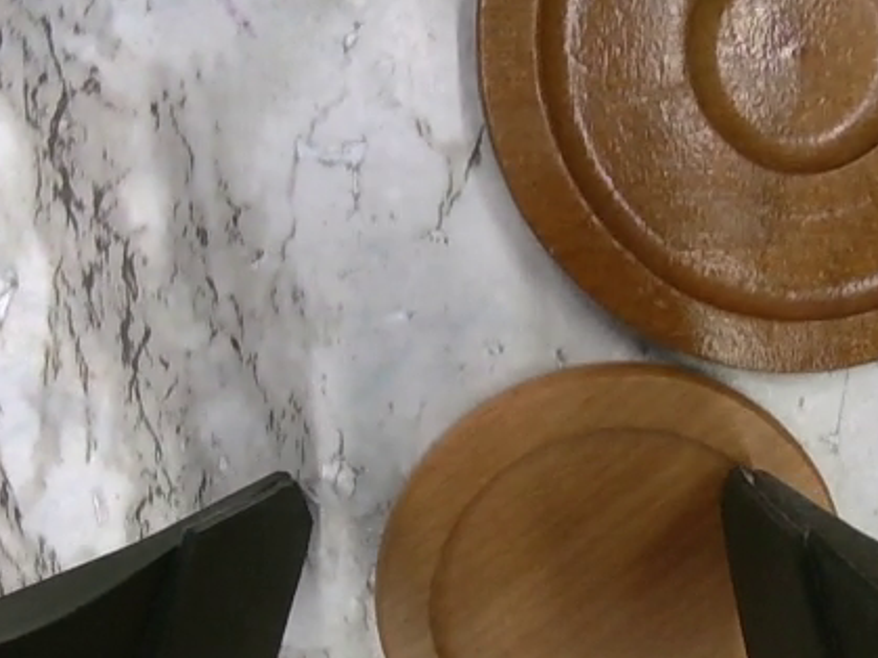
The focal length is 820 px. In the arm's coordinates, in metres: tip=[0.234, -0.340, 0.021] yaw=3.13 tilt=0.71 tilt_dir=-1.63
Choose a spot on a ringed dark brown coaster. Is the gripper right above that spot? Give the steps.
Ringed dark brown coaster: at (799, 110)
Going straight down, the gripper lands at: (512, 490)
Error right in the picture ≈ 0.049 m
Error up in the picture ≈ 0.067 m
Picture right, in the arm's axes = (cos(yaw), sin(yaw)) = (cos(3.13), sin(3.13)) = (-1.000, 0.012)
Picture up, in the arm's axes = (-sin(yaw), cos(yaw)) = (-0.012, -1.000)
Move = error right × picture right + error up × picture up = 0.049 × (-1.000, 0.012) + 0.067 × (-0.012, -1.000) = (-0.050, -0.066) m
Goal = tip + move = (0.234, -0.340) + (-0.050, -0.066) = (0.184, -0.406) m
Length of the move = √((-0.050)² + (-0.066)²) = 0.083 m
Lined up (within 0.02 m)? 0.083 ≥ 0.02, so no
